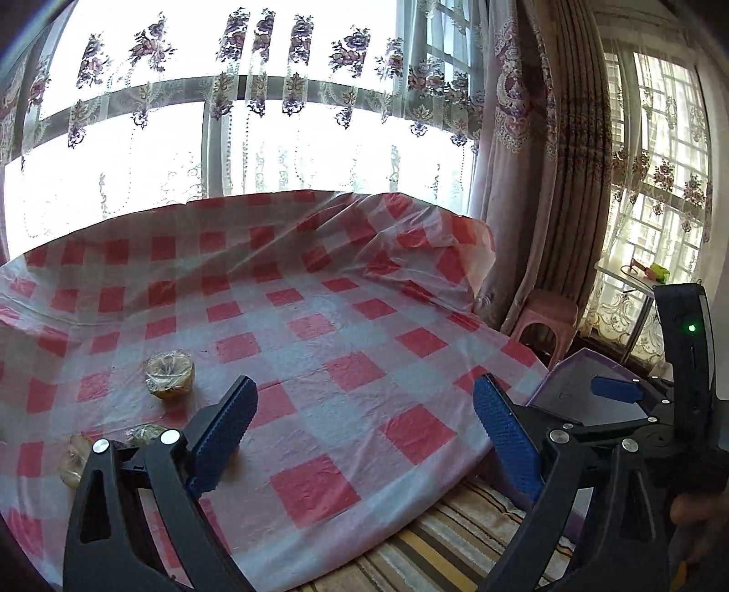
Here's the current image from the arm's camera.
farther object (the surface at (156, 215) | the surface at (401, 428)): the surface at (156, 215)
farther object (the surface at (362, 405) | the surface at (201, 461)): the surface at (362, 405)
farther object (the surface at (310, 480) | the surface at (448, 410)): the surface at (448, 410)
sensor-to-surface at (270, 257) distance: 57 cm
